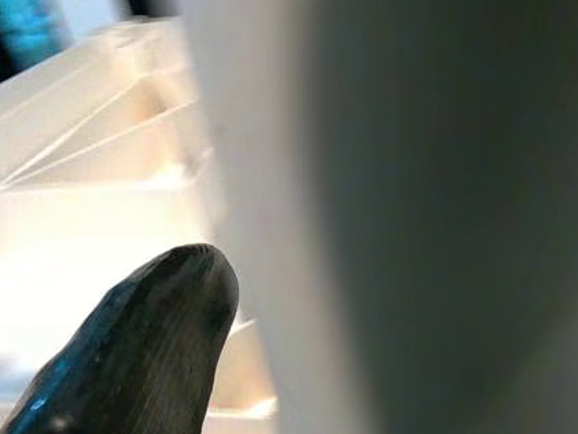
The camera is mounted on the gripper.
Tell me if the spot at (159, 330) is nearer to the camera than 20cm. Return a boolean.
True
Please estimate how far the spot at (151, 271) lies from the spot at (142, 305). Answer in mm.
12
